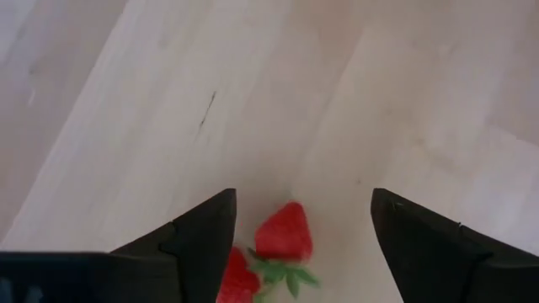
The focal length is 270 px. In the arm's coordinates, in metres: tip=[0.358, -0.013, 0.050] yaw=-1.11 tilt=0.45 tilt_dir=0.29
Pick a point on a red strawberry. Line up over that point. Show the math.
Red strawberry: at (283, 241)
Spot straight below the gripper: (282, 195)
Error right in the picture ≈ -0.002 m
Error up in the picture ≈ -0.021 m
Picture right, in the arm's axes = (cos(yaw), sin(yaw)) = (cos(-1.11), sin(-1.11)) = (0.445, -0.896)
Picture up, in the arm's axes = (-sin(yaw), cos(yaw)) = (0.896, 0.445)
Move = error right × picture right + error up × picture up = -0.002 × (0.445, -0.896) + (-0.021) × (0.896, 0.445) = (-0.020, -0.008) m
Target = tip + move = (0.358, -0.013) + (-0.020, -0.008) = (0.338, -0.021) m
Length of the move = √((-0.020)² + (-0.008)²) = 0.022 m
Lined up already (within 0.02 m)? 0.022 ≥ 0.02, so no
